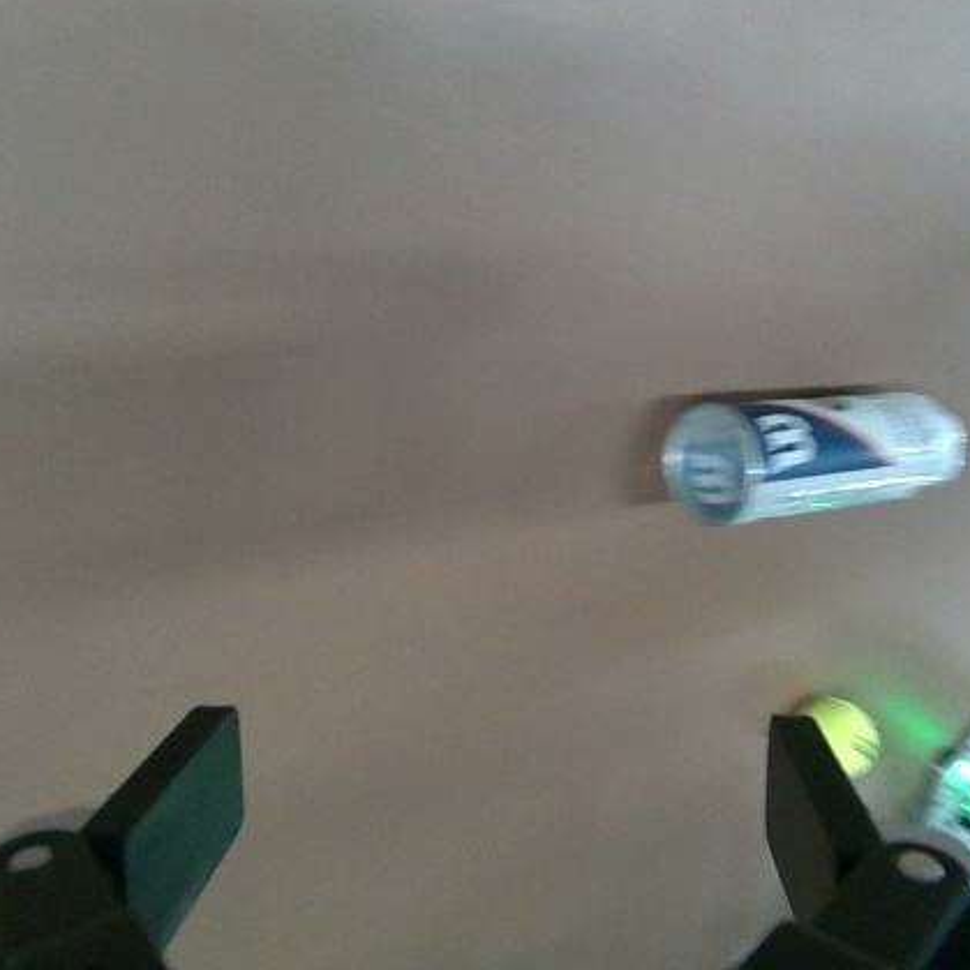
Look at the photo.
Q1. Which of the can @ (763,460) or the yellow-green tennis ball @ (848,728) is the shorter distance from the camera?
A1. the can

